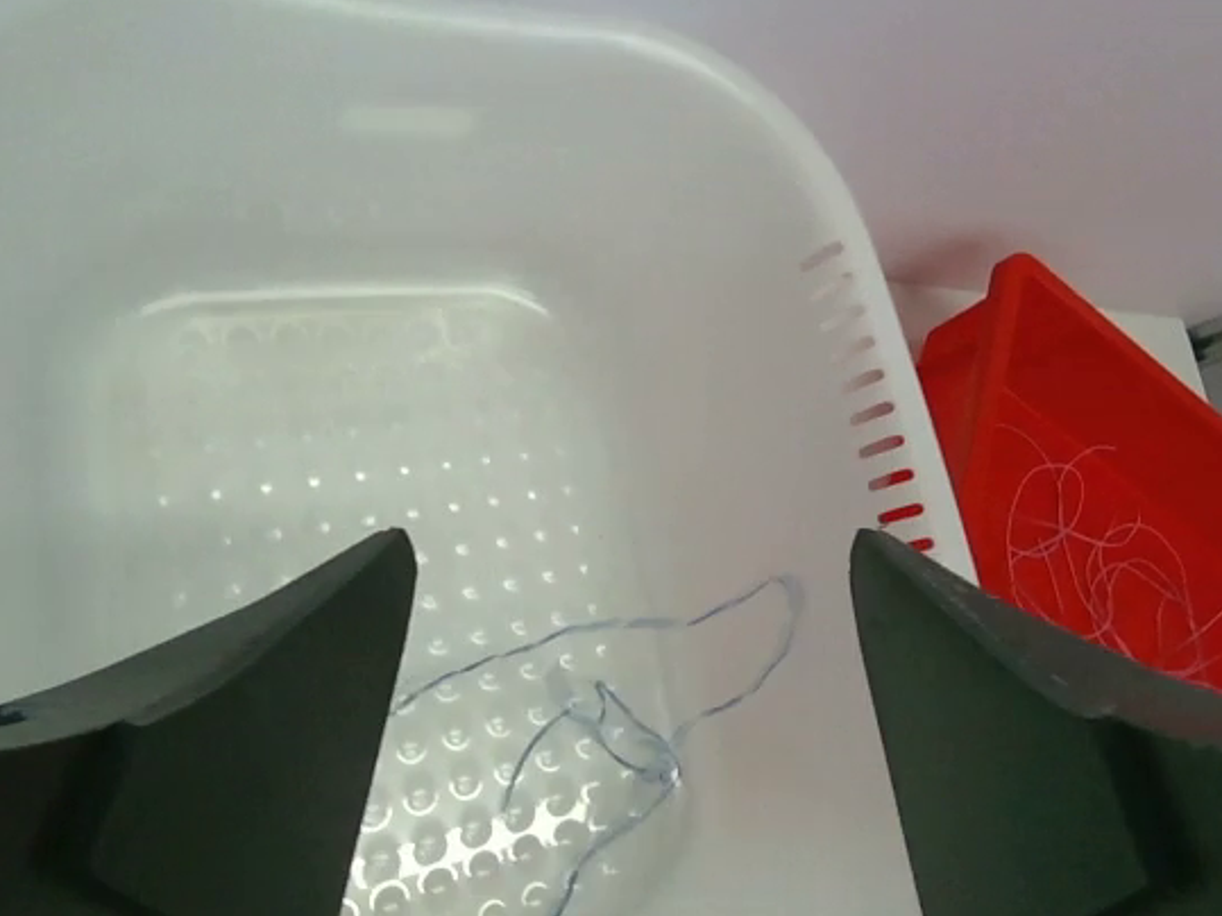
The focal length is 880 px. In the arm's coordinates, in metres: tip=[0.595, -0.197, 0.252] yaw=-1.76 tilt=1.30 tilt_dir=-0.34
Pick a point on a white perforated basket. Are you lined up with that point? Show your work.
White perforated basket: at (307, 264)
Spot straight below the gripper: (328, 697)
Offset right in the picture ≈ -0.033 m
Offset up in the picture ≈ 0.165 m
Picture right, in the arm's axes = (cos(yaw), sin(yaw)) = (cos(-1.76), sin(-1.76)) = (-0.188, -0.982)
Picture up, in the arm's axes = (-sin(yaw), cos(yaw)) = (0.982, -0.188)
Move = offset right * picture right + offset up * picture up = -0.033 * (-0.188, -0.982) + 0.165 * (0.982, -0.188) = (0.168, 0.001) m
New position = tip + move = (0.595, -0.197) + (0.168, 0.001) = (0.763, -0.196) m
Distance to move = sqrt(0.168^2 + 0.001^2) = 0.168 m
Lined up (within 0.02 m)? 0.168 >= 0.02, so no
